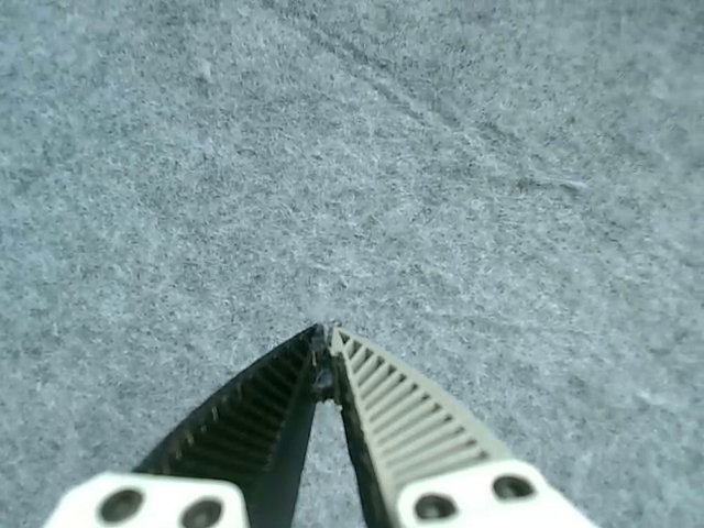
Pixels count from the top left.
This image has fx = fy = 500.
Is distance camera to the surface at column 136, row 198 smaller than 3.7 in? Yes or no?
No
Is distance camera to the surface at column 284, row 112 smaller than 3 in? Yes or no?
No
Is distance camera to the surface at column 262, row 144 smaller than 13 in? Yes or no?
Yes
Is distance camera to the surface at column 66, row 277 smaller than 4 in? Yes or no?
No
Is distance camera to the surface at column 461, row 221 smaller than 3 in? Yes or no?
No
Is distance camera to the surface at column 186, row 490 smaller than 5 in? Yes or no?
Yes
